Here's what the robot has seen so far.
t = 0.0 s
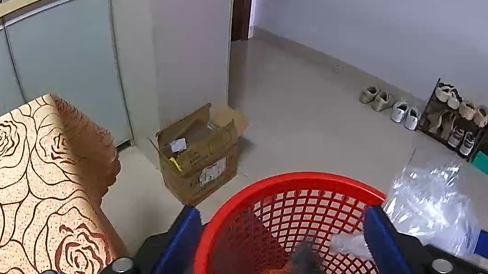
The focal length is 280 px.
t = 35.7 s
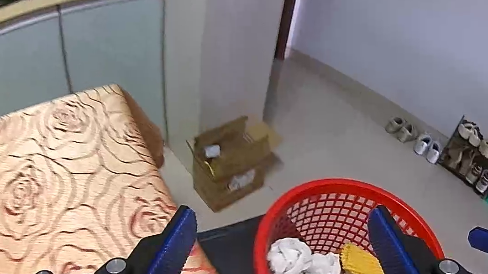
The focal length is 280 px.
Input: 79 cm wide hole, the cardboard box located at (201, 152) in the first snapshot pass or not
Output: yes
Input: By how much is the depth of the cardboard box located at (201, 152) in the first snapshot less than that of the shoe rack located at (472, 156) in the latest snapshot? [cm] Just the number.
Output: 47.7
